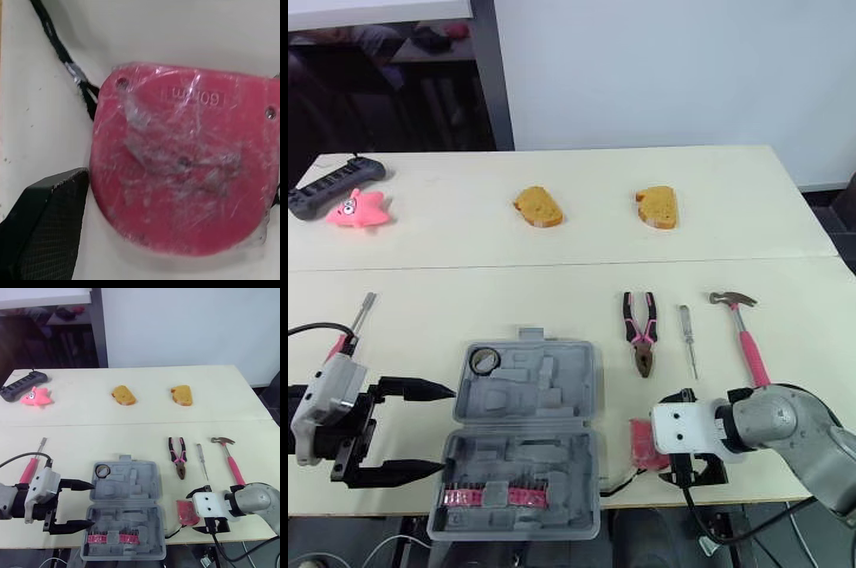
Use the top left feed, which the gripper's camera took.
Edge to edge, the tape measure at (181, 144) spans 56 mm.
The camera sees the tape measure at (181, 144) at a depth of 87 mm.
